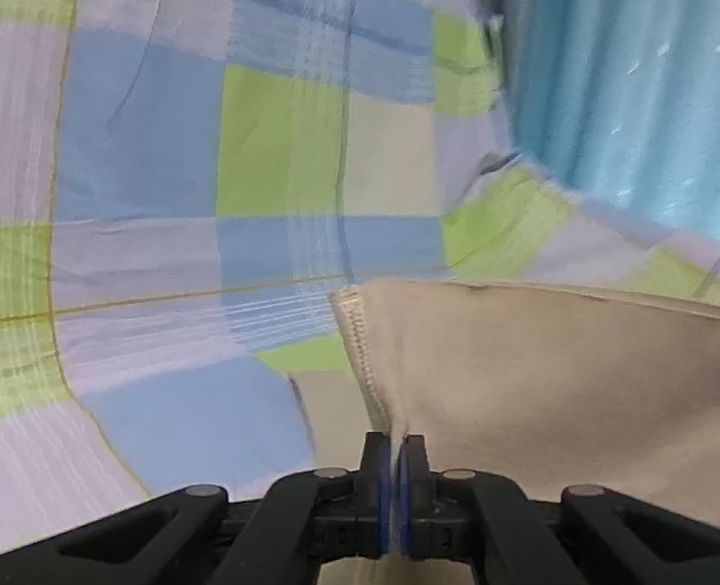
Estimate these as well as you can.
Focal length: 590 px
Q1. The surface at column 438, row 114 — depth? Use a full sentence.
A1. The surface at column 438, row 114 lies at roughly 76.1 cm from the camera.

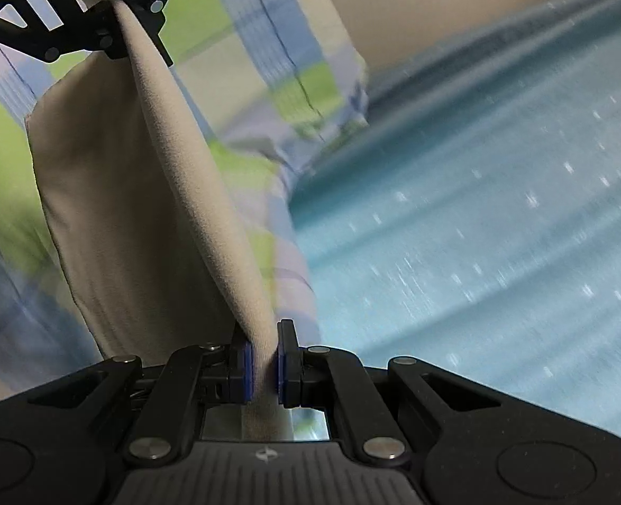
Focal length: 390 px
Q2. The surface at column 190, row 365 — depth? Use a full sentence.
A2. The surface at column 190, row 365 lies at roughly 8.6 cm from the camera.

